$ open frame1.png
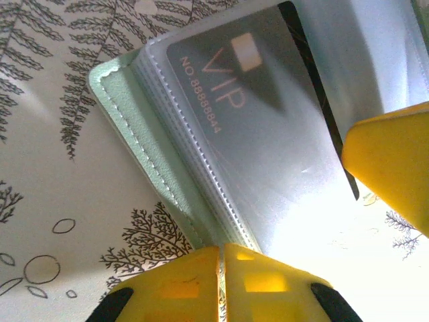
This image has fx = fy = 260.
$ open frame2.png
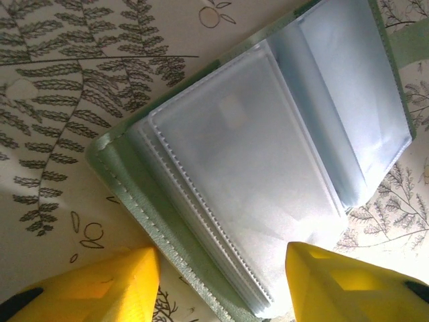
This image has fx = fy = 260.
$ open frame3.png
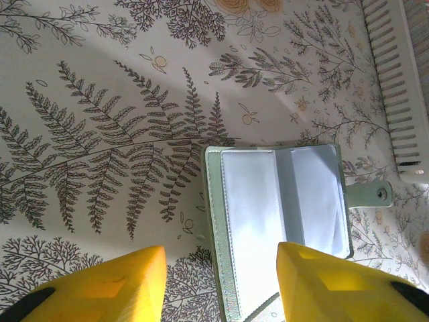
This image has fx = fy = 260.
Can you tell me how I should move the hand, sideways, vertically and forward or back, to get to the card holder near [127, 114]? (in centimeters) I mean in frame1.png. Shift 2.9 cm to the left, 5.0 cm up and 0.8 cm forward.
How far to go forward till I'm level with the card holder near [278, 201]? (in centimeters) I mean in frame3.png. 8.4 cm along the approach axis.
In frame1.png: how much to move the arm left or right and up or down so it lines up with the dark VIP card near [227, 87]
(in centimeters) 0.2 cm to the right and 5.6 cm up to line up with the dark VIP card near [227, 87].
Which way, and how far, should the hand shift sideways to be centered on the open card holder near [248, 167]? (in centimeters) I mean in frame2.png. About 1.0 cm to the right.
